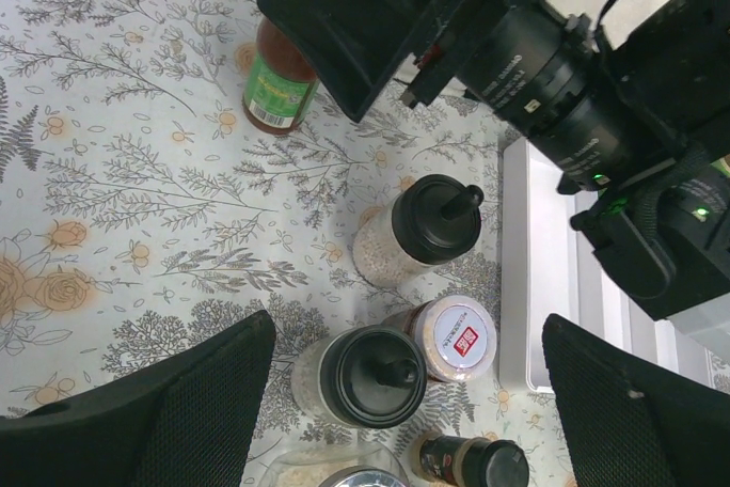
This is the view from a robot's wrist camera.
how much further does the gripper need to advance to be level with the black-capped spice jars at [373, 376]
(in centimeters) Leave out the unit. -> 3.9
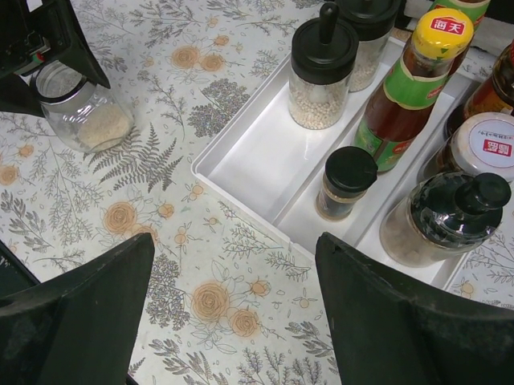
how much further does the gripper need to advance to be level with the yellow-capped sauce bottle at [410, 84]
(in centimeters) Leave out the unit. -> 14.0
